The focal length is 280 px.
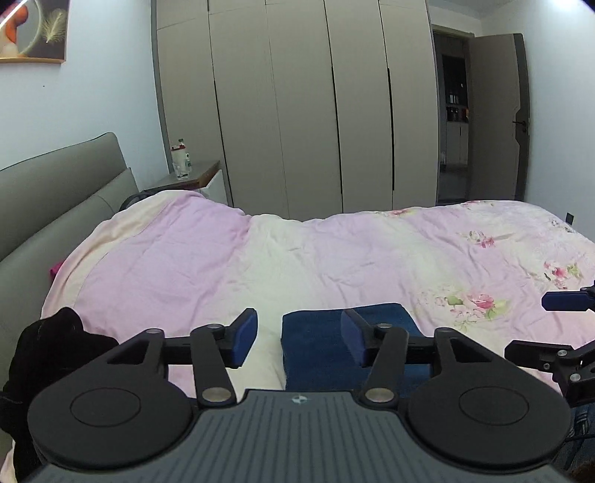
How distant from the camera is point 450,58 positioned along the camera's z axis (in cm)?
341.1

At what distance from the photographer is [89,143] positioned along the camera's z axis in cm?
87.8

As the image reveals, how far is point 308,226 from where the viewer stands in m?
1.006

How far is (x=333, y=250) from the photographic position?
0.840m

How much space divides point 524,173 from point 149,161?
130.60 inches

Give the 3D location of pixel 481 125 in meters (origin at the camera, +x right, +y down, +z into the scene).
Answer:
(2.068, -1.412, 2.411)

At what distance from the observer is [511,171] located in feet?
7.078

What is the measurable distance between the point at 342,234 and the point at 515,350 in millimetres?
800

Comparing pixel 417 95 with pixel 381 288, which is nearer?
pixel 381 288

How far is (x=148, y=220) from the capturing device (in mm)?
842

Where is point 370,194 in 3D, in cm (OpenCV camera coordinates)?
(57.6, -44.5, 216.0)

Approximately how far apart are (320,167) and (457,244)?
1436mm

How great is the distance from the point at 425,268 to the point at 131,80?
192.2 cm

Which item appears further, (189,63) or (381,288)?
(189,63)

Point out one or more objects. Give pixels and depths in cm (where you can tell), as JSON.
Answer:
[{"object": "tall wardrobe doors", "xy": [298, 111], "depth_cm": 186.1}, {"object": "grey headboard", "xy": [56, 193]}]

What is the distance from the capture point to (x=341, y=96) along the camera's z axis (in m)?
1.821

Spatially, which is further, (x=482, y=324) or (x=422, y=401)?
(x=482, y=324)

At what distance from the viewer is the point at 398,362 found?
76mm
